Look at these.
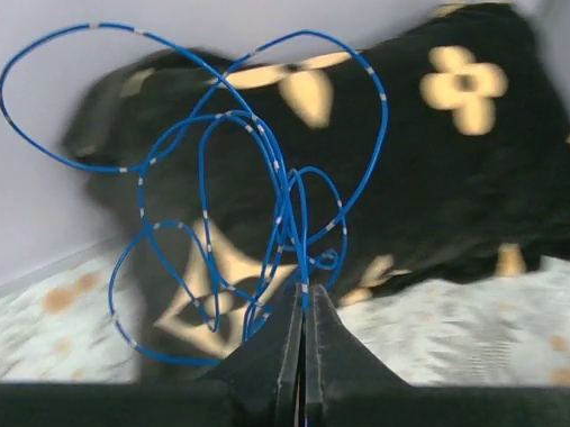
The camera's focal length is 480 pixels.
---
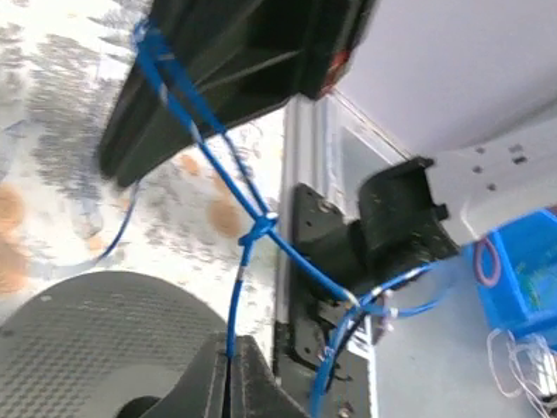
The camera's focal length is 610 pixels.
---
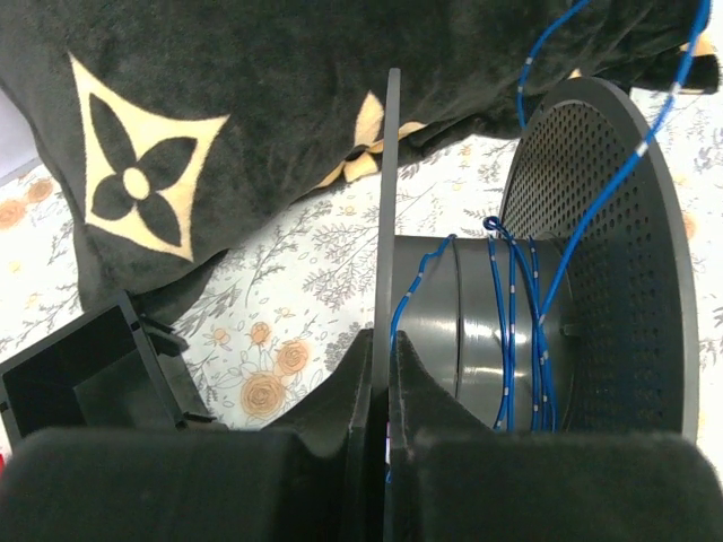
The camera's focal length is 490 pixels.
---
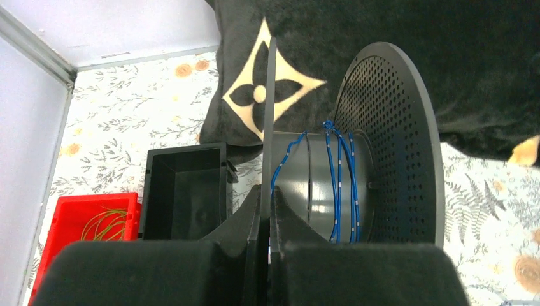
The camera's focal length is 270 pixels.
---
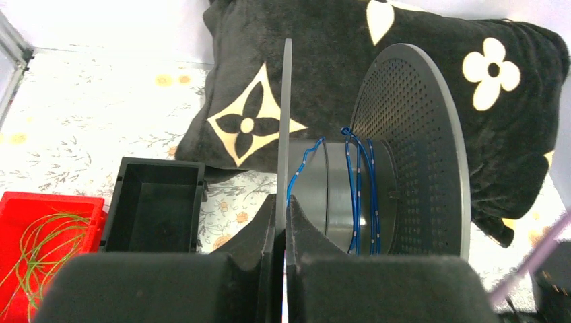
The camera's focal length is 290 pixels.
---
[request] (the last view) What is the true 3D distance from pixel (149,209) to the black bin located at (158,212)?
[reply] Straight line: 0.016 m.
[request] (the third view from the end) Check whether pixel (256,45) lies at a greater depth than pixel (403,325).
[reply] yes
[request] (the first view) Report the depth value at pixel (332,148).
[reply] Around 0.498 m.
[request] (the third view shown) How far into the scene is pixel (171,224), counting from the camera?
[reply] Approximately 0.399 m.
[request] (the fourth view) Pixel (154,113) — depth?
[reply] 0.524 m, roughly.
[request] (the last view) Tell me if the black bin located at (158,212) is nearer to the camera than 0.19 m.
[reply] no
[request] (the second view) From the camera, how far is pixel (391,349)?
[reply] Around 0.628 m.
